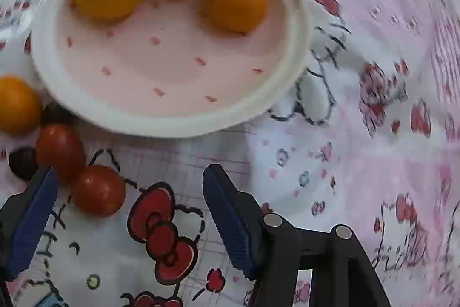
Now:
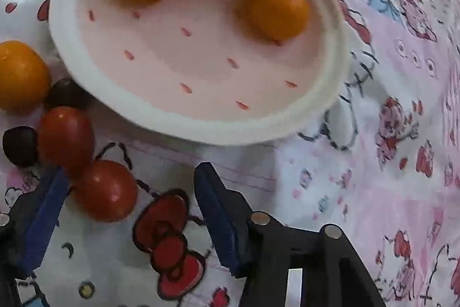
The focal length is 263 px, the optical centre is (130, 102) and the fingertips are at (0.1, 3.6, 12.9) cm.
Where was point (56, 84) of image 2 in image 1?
[46, 108]
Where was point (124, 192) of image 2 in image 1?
[111, 189]
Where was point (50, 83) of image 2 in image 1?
[41, 108]
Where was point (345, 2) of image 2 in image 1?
out of view
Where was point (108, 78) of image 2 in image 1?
[87, 95]
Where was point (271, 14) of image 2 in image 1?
[227, 10]
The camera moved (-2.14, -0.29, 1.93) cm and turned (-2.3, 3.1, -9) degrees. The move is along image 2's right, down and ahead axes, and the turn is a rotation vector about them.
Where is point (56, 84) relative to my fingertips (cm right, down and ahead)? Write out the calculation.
Same point in image 1: (46, 108)
Lens distortion: small
With the camera's turn undone = (46, 108) rotated by (2.3, -3.1, 9) degrees = (31, 83)
Parallax in x = 31 - 56 = -25 px
Pixels from centre = 31 - 130 = -99 px
Depth = (focal length * move right - pixels from centre * move ahead) / parallax = (263 * (-2.14) - (-99) * 1.93) / (-25) = (-562.82 - (-191.07)) / (-25) = -371.75 / (-25) = 14.9 cm
Right of the camera = (x - centre x) * depth / focal length = (56 - 130) * 14.9 / 263 = -4.2 cm
Down from the camera = (y - centre y) * depth / focal length = (84 - 102) * 14.9 / 263 = -1.0 cm
From the fingertips = (right, down, depth) - fingertips = (-4.2, -1.0, 14.9) - (0.1, 3.6, 12.9) = (-4.3, -4.6, 2.0) cm
Is that point where the fingertips would close? no
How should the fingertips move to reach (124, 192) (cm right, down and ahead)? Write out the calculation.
Same point in image 1: (111, 189)
Lens distortion: small
With the camera's turn undone = (111, 189) rotated by (2.3, -3.1, 9) degrees = (84, 173)
Parallax in x = 84 - 124 = -40 px
Pixels from centre = 84 - 130 = -46 px
Depth = (focal length * move right - pixels from centre * move ahead) / parallax = (263 * (-2.14) - (-46) * 1.93) / (-40) = (-562.82 - (-88.78)) / (-40) = -474.04 / (-40) = 11.9 cm
Right of the camera ~ -0.3 cm
Down from the camera ~ 4.2 cm
From the fingertips = (right, down, depth) - fingertips = (-0.3, 4.2, 11.9) - (0.1, 3.6, 12.9) = (-0.4, 0.6, -1.0) cm
Is that point where the fingertips would close? yes
